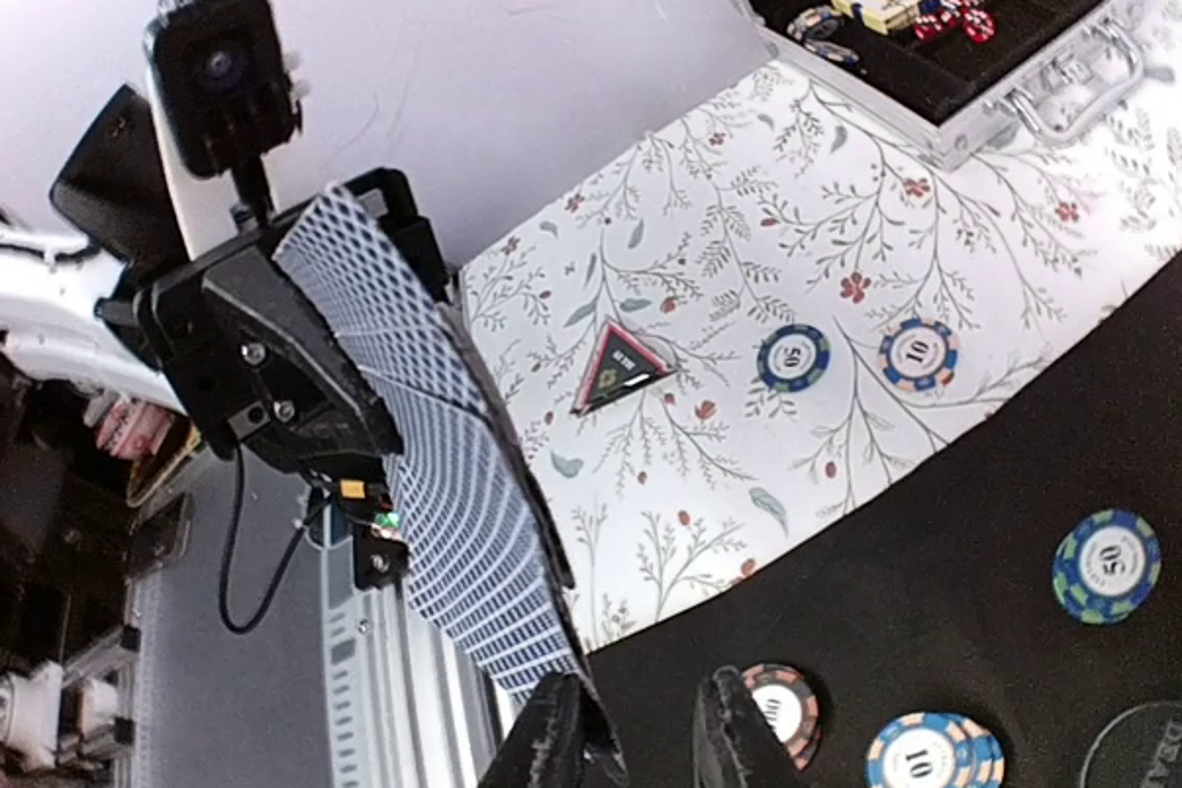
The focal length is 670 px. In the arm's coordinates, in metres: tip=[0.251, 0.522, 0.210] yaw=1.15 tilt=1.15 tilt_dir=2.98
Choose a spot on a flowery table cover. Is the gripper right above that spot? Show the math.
Flowery table cover: at (773, 210)
Spot straight below the gripper: (874, 730)
Offset right in the picture ≈ -0.003 m
Offset up in the picture ≈ 0.298 m
Picture right, in the arm's axes = (cos(yaw), sin(yaw)) = (cos(1.15), sin(1.15)) = (0.408, 0.913)
Picture up, in the arm's axes = (-sin(yaw), cos(yaw)) = (-0.913, 0.408)
Move = offset right * picture right + offset up * picture up = -0.003 * (0.408, 0.913) + 0.298 * (-0.913, 0.408) = (-0.273, 0.119) m
Target = tip + move = (0.251, 0.522) + (-0.273, 0.119) = (-0.022, 0.641) m
Length of the move = sqrt((-0.273)^2 + 0.119^2) = 0.298 m
Lined up (within 0.02 m)? 0.298 >= 0.02, so no
